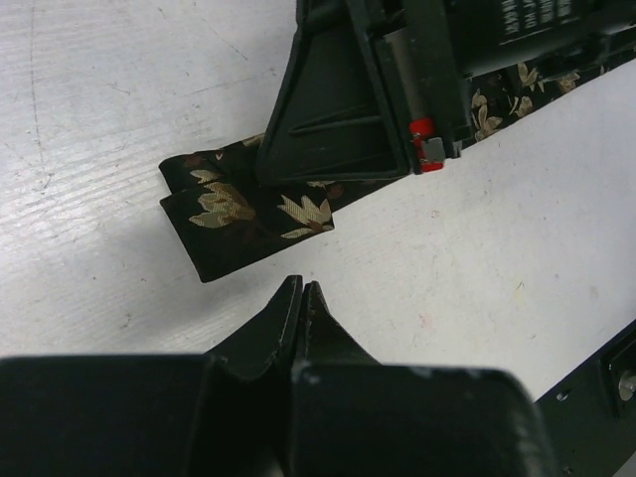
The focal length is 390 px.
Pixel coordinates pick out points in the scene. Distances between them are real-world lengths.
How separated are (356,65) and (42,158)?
0.499 ft

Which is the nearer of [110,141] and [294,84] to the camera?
[294,84]

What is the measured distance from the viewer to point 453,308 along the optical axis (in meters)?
0.29

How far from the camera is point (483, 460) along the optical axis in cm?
2.9

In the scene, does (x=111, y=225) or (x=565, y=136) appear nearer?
(x=111, y=225)

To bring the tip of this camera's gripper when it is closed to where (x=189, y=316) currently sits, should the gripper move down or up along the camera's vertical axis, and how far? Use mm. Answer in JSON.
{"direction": "down", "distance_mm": 23}

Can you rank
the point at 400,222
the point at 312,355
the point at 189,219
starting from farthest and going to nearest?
the point at 400,222 → the point at 189,219 → the point at 312,355

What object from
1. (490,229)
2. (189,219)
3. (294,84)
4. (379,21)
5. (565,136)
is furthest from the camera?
(565,136)

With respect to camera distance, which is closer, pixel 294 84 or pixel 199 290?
pixel 294 84

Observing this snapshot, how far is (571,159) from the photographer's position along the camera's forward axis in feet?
1.11

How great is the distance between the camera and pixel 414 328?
0.28 meters

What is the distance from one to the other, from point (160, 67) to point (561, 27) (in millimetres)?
179

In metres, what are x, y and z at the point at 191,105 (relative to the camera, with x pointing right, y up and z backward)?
(-0.067, 0.074, -0.209)

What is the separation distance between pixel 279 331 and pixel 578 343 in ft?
1.22

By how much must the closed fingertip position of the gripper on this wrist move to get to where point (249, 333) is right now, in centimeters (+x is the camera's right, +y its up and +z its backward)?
(-1.0, -0.4, 5.9)

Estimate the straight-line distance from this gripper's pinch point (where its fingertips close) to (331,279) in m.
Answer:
0.10

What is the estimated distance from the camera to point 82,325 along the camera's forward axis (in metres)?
0.19

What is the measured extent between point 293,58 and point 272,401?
132mm

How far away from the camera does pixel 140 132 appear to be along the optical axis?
20.0 centimetres

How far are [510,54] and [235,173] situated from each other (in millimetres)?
120

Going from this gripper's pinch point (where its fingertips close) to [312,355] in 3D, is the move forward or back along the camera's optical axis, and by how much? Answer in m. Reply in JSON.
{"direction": "back", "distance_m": 0.072}

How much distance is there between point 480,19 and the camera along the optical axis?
0.370 feet

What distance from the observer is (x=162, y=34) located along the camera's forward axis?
7.92 inches

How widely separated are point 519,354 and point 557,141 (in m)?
0.18

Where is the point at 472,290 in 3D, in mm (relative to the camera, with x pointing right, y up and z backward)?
(120, -37, -299)

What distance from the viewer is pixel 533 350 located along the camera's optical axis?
33.1 cm

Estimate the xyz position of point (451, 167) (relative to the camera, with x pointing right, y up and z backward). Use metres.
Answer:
(0.099, 0.055, -0.284)
